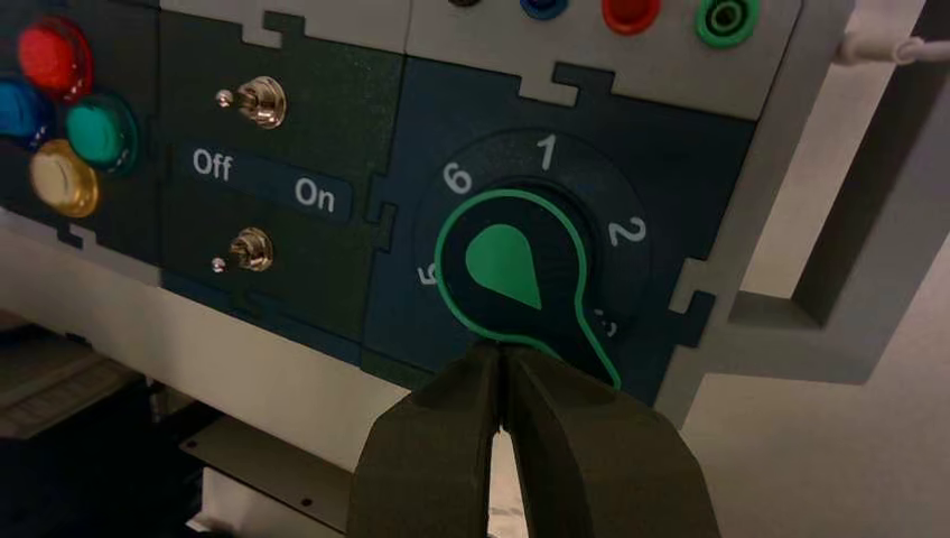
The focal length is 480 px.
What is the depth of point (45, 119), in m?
0.198
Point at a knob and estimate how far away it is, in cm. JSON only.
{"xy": [262, 98], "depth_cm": 15.9}
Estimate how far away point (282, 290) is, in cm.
18.1
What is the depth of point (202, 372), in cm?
33.6
